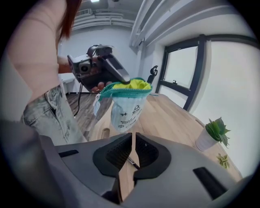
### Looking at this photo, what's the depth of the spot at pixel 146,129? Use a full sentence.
In this image, the depth of the spot at pixel 146,129 is roughly 27.8 cm.

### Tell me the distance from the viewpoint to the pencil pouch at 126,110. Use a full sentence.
In camera coordinates, the pencil pouch at 126,110 has a depth of 12.0 cm.

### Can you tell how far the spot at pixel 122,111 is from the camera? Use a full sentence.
The z-distance from the camera to the spot at pixel 122,111 is 12.1 cm.

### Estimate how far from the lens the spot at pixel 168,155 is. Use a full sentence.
The spot at pixel 168,155 is at a depth of 4.3 cm.

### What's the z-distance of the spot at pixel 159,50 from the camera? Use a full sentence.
The camera is separated from the spot at pixel 159,50 by 110.2 cm.

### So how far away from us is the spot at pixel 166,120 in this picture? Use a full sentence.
The spot at pixel 166,120 lies at roughly 35.0 cm from the camera.

